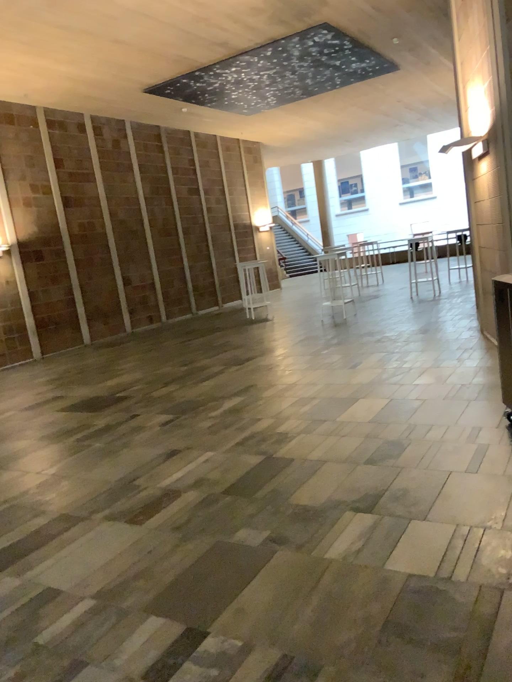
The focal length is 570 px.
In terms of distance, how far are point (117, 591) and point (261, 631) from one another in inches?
30.2

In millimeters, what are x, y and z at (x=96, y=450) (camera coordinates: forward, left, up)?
(4621, 1314, -908)

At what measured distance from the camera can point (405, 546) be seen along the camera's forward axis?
2.58 metres

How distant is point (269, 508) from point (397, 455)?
972 mm

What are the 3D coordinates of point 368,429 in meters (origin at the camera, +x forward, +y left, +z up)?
(4.20, -0.82, -0.67)

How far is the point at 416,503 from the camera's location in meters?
2.97

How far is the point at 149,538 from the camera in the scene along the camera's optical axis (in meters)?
3.02

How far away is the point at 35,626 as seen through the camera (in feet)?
7.96

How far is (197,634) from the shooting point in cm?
219

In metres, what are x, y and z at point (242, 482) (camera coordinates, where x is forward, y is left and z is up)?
(3.58, 0.09, -0.91)

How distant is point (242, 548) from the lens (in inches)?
109

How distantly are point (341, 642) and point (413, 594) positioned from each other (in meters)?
0.39

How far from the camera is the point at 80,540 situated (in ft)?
10.2

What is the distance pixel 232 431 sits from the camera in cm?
463

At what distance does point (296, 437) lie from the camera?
4.28 meters

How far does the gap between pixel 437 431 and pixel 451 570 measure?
5.46 feet

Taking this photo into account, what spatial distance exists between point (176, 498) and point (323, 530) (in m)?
1.06
